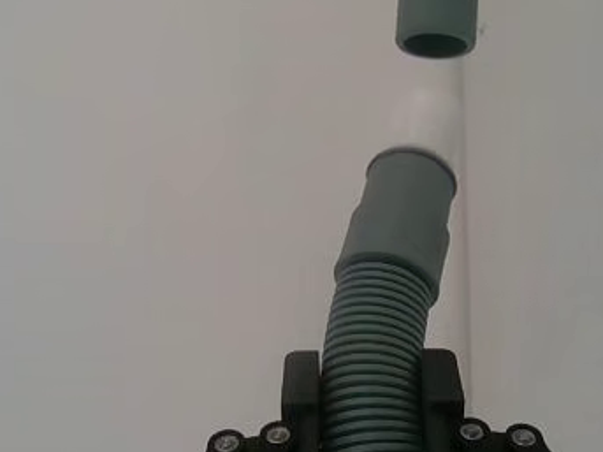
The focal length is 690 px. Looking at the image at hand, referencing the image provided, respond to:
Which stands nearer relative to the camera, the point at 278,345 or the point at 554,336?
the point at 554,336

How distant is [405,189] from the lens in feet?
0.550

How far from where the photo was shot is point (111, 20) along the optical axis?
48.0cm

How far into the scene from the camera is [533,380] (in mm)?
297

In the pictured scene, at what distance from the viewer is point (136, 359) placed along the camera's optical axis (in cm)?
42.7

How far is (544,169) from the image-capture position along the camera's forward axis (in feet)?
1.150

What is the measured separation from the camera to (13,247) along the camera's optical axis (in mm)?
447

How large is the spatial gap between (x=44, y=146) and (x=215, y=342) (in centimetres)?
16.7

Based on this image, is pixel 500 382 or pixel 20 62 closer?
pixel 500 382

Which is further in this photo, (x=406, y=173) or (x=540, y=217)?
(x=540, y=217)

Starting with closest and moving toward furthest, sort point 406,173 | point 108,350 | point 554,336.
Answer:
1. point 406,173
2. point 554,336
3. point 108,350

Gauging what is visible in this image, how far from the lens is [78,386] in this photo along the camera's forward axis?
420 millimetres

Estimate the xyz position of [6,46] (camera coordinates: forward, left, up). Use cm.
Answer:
(47.5, 19.1, 11.5)

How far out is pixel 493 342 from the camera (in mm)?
337

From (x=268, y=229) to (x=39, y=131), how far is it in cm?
15.9

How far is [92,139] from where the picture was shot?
0.468m

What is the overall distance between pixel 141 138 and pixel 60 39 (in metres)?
0.083

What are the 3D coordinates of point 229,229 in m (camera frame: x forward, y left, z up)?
(0.462, 0.047, -0.003)

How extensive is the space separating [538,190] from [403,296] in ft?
0.723

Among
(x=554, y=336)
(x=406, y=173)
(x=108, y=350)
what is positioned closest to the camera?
(x=406, y=173)

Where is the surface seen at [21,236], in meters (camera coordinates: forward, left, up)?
(0.448, 0.175, -0.008)

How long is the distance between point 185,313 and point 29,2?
9.04 inches

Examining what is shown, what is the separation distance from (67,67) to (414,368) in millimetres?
394
